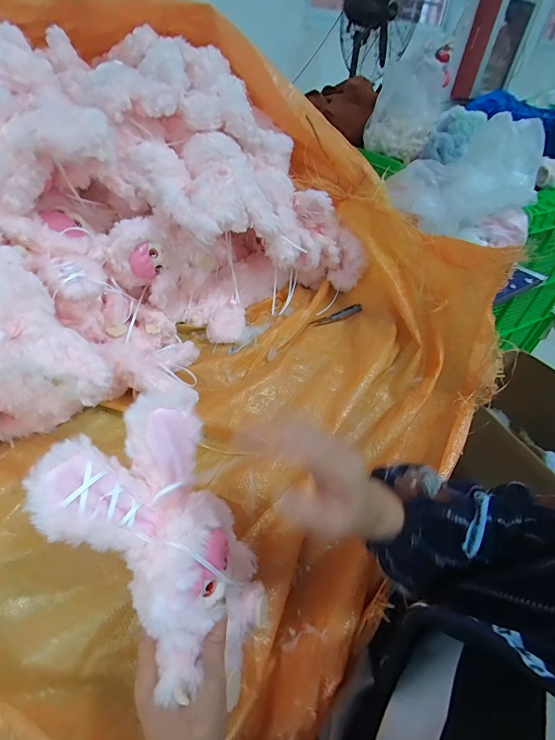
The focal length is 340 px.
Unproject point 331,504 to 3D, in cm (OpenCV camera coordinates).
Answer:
(3.6, 9.0, 22.9)

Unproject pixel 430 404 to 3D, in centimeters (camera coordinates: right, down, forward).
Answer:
(23.2, 5.3, 51.5)

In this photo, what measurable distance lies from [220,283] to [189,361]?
158mm

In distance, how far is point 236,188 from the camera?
44.5cm

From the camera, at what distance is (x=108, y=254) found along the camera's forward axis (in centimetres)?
42.6

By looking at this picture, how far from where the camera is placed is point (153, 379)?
1.314 feet

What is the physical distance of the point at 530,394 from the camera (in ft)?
3.182

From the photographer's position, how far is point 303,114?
1.782ft

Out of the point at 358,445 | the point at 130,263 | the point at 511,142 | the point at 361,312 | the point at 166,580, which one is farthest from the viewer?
the point at 511,142

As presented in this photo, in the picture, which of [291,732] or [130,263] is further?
[130,263]

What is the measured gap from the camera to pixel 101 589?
11.94 inches

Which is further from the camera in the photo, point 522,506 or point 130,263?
point 130,263

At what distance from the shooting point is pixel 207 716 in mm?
226

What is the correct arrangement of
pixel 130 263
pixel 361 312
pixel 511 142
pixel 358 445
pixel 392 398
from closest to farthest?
pixel 130 263 < pixel 358 445 < pixel 392 398 < pixel 361 312 < pixel 511 142

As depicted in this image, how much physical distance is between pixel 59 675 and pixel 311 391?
1.216ft

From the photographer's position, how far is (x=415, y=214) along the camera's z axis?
2.429 feet

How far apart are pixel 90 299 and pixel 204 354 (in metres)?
0.171

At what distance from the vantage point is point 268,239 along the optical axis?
481 millimetres

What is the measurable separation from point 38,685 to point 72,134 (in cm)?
49.3

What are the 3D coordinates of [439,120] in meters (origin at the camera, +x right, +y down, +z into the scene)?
(0.458, -0.705, 0.961)

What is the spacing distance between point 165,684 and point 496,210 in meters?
0.936

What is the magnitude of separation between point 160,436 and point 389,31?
7.041 feet

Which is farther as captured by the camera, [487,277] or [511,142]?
[511,142]
